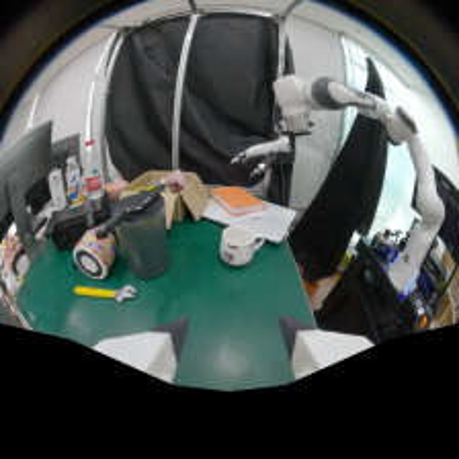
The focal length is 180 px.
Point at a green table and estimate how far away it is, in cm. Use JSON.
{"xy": [226, 308], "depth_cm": 37.6}
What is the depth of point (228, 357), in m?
0.277
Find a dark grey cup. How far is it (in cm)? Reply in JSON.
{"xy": [144, 246], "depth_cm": 35.9}
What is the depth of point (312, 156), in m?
1.307
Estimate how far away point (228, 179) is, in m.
0.922
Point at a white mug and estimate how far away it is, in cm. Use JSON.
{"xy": [238, 246], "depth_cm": 43.8}
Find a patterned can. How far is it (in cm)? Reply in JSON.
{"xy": [95, 257], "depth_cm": 33.5}
